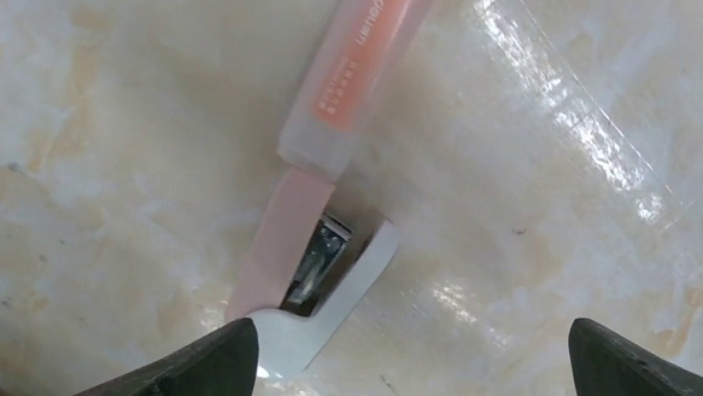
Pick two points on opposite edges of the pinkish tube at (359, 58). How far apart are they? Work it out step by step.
Actual span ≈ 2.2 cm
Edge pixels: (324, 41), (387, 73)
Apparent span = √((387 - 324)² + (73 - 41)²) = 71 px
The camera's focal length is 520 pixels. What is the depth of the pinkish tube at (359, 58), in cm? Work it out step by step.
Distance from the camera = focal length · actual span / apparent span = 520 · 2.2 / 71 = 16.1 cm
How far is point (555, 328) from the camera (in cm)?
20.0
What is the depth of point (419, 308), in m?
0.20
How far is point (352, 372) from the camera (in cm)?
20.4
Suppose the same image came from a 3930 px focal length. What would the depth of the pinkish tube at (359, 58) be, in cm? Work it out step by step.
Distance from the camera = focal length · actual span / apparent span = 3930 · 2.2 / 71 = 121.8 cm
